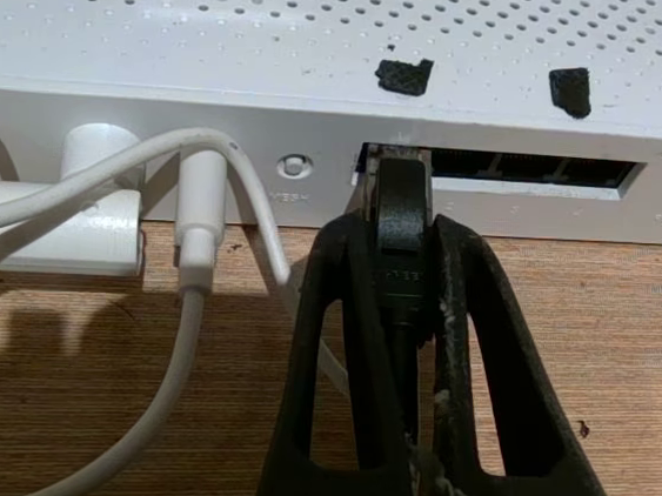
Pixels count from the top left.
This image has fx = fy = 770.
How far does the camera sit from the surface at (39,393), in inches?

~5.1in

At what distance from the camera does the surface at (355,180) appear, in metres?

~0.147m

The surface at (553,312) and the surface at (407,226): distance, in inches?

~2.2in

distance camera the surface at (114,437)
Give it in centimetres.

~12.6cm

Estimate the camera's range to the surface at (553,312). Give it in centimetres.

~15.9cm

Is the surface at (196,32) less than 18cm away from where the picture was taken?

Yes

